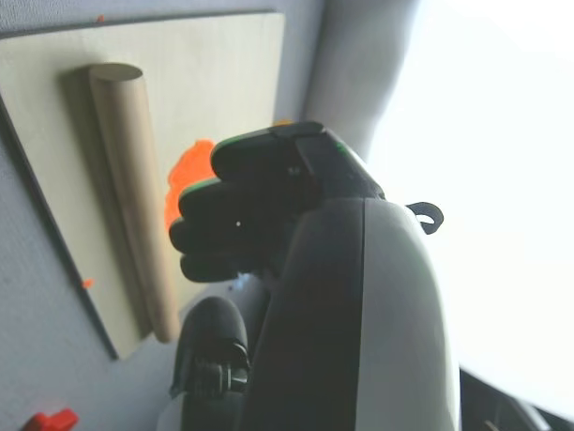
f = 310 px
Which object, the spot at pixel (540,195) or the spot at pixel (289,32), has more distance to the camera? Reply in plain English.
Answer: Of the two, the spot at pixel (540,195) and the spot at pixel (289,32), the farther is the spot at pixel (540,195).
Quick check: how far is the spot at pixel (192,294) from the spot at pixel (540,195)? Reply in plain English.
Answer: The distance separating the spot at pixel (192,294) and the spot at pixel (540,195) is roughly 424 millimeters.
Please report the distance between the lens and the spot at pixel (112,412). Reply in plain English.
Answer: Along the camera's viewing axis, the spot at pixel (112,412) is 381 millimeters out.
